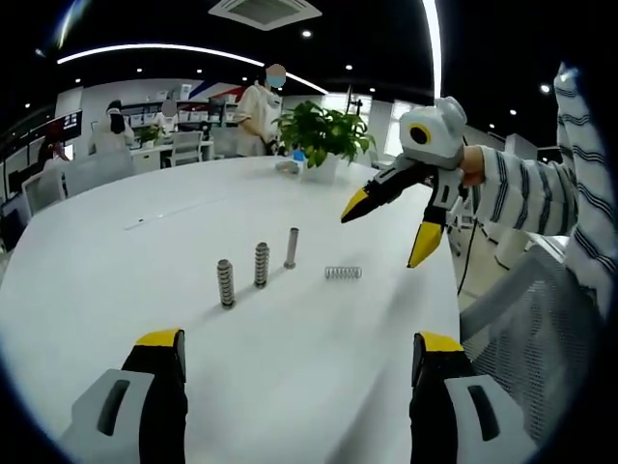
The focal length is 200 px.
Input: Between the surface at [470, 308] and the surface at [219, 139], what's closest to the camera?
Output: The surface at [470, 308]
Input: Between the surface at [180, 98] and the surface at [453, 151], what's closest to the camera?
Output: The surface at [453, 151]
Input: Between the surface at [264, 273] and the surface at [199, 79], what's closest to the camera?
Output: The surface at [264, 273]
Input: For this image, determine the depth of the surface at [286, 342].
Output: 18.1 cm
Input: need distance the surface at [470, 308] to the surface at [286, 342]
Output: 27.5 cm
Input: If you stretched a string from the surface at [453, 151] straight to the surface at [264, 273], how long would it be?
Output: 26.1 cm
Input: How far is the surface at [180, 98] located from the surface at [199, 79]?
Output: 81.3 cm
